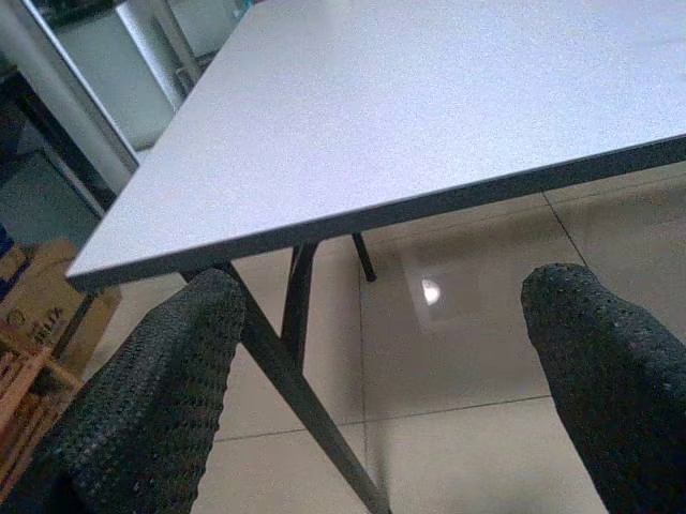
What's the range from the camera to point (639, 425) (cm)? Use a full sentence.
Point (639, 425) has a depth from the camera of 6.1 cm.
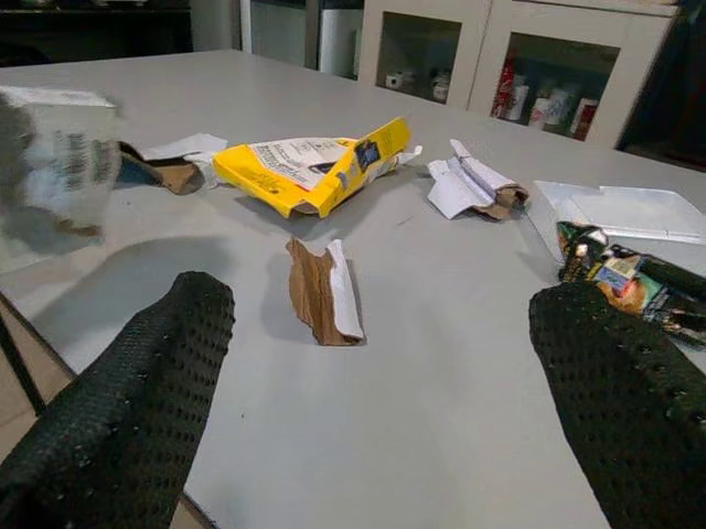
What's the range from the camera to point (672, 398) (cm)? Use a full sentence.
Point (672, 398) has a depth from the camera of 6.0 cm.
